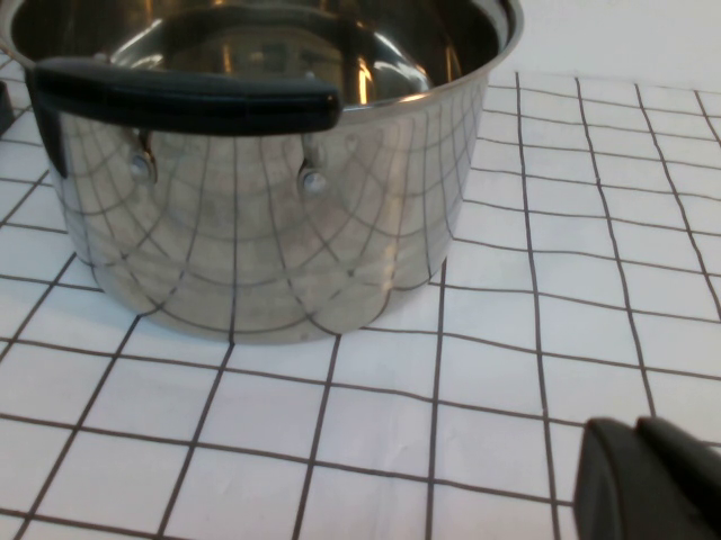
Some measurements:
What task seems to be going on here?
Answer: Possibly reaching for or handling a pot, though it isn't clear.
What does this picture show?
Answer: A shiny metal pot with a black handle stands on a white surface marked with a grid of dark lines.
When you look at this photo, can you tell me which of the two, the pot seen at (260, 181) or pixel (452, 179), is positioned farther away from the camera that took it?
Answer: Pixel (452, 179)
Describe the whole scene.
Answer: A shiny stainless steel pot with a black handle sits at the upper left on a white surface covered in dark grid lines, which are reflected in its side. The rest of the surface in view is mostly empty. A dark, blurry part, likely the gripper, pokes in at the bottom right corner.
Between pixel (710, 176) and pixel (601, 514), which is further from where the shot was taken?
Answer: Pixel (710, 176)
